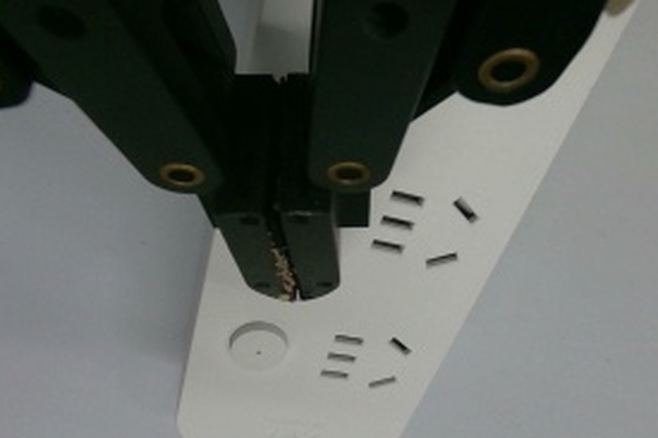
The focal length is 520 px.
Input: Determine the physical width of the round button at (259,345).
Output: 1.3 cm
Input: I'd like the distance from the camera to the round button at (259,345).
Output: 12.8 cm
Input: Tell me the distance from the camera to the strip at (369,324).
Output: 13.2 cm
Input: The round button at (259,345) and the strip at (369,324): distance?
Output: 2.8 cm
